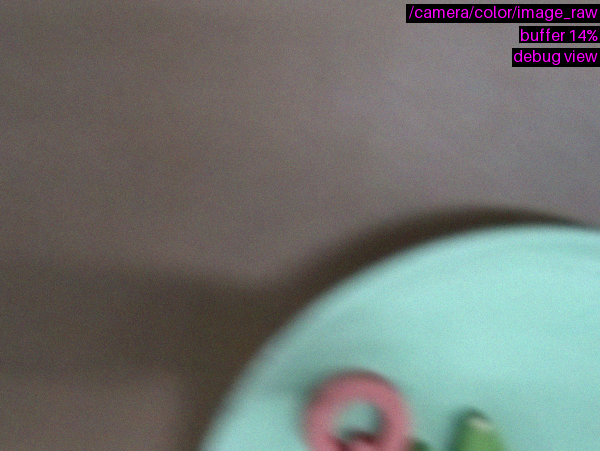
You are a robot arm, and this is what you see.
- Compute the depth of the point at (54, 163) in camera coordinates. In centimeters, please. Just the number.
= 22
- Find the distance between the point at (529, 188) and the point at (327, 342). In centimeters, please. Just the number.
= 8
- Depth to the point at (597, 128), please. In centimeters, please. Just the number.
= 22
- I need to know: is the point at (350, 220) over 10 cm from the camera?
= Yes.
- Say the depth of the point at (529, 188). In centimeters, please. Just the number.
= 23
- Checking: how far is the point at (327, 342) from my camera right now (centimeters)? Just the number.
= 22
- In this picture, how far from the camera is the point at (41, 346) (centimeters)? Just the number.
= 23
